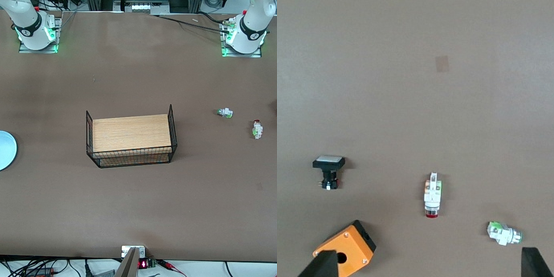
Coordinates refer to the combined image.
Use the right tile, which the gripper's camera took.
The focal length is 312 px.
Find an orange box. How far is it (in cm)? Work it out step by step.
Pixel: (344, 249)
Endpoints: (334, 235), (357, 270)
Span in the image = √((357 − 334)² + (270 − 235)²) = 42 px
True span ≈ 7.5 cm
Depth = focal length × true span / span in the image = 312 × 7.5 / 42 = 55.7 cm
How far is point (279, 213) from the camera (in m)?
0.61
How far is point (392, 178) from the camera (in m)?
0.61
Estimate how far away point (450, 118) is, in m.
0.60
